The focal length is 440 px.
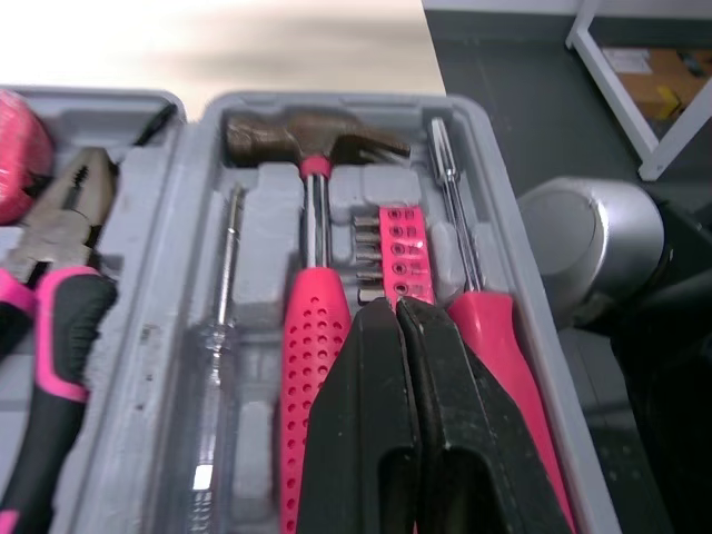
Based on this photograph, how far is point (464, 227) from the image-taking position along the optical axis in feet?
0.516

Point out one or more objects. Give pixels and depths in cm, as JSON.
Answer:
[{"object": "hammer", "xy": [313, 139], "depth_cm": 16.9}, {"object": "bit strip", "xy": [401, 250], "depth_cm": 14.7}]

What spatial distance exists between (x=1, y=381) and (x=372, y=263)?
11.5 centimetres

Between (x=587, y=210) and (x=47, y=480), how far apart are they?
27.7cm

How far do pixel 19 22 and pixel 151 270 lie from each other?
0.206m

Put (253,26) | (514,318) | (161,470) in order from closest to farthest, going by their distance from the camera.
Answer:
(161,470) → (514,318) → (253,26)

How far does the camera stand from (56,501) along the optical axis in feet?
0.322

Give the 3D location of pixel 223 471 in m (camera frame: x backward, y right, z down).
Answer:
(-0.112, -0.035, 0.052)

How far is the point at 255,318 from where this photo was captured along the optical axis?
0.439 feet

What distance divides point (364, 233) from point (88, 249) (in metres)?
0.089

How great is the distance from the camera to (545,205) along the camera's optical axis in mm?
282

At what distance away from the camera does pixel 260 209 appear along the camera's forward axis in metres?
0.151

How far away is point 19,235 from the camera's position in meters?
0.139

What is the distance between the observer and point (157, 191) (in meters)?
0.149

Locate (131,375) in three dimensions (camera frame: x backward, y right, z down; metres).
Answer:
(-0.113, -0.059, 0.028)

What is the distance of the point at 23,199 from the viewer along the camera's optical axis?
156mm

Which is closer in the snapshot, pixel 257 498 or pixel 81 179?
pixel 257 498

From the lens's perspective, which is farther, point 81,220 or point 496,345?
point 81,220
